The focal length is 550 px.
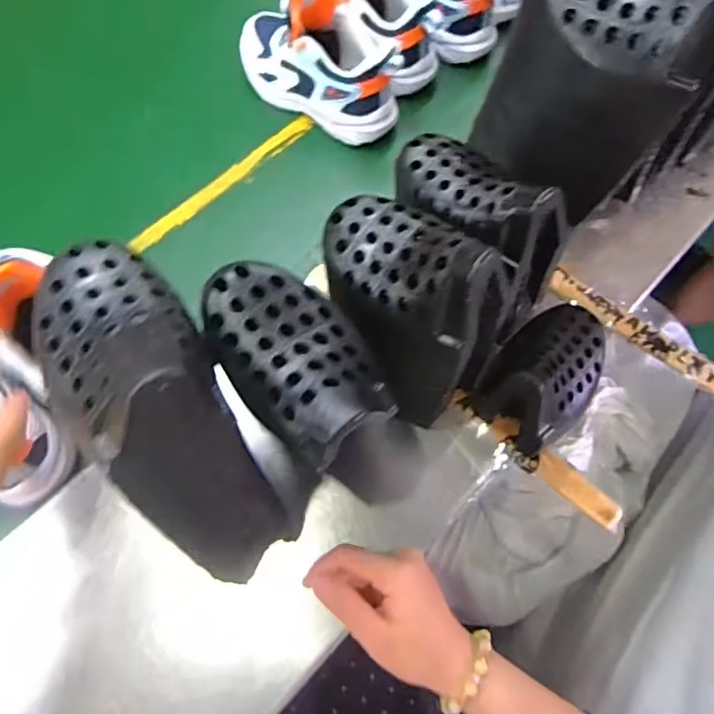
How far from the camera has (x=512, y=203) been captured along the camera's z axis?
0.337 meters

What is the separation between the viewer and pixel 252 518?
36.3cm

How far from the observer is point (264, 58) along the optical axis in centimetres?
61.4

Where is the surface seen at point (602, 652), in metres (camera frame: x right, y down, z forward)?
(0.325, 0.392, 0.730)

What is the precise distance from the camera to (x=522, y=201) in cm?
33.3

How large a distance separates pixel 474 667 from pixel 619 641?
0.480m

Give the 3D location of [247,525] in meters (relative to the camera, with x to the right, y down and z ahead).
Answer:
(-0.073, 0.112, 0.367)

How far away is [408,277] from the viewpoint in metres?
0.332

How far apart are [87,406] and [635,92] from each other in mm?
380

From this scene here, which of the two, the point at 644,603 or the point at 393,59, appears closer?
the point at 393,59

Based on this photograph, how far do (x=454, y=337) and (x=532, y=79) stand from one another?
224 millimetres

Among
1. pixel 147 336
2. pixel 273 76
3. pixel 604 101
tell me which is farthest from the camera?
pixel 273 76

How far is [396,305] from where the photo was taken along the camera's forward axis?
34.1 cm

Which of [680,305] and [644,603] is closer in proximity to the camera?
[644,603]

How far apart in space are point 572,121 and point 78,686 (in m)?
0.606

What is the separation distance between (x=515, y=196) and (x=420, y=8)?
34.2 centimetres

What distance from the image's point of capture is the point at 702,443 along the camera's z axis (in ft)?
2.949

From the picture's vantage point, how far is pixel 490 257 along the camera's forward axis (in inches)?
11.79

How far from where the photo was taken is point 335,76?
0.556m

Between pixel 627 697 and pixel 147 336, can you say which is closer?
pixel 147 336

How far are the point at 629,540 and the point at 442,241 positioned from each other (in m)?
0.734

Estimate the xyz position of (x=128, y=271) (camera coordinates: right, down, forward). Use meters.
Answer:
(-0.118, -0.044, 0.284)

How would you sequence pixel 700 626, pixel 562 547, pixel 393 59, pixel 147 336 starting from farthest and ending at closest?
pixel 562 547 → pixel 700 626 → pixel 393 59 → pixel 147 336
